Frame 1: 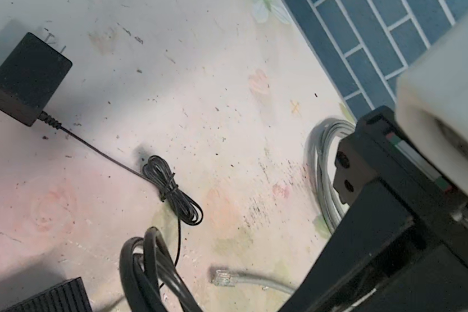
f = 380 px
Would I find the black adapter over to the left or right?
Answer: left
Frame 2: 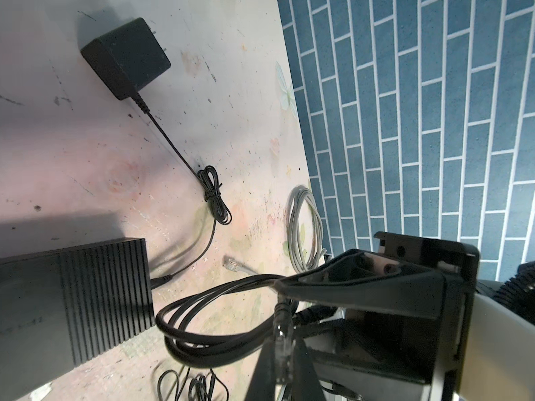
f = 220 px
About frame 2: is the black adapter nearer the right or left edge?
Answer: left
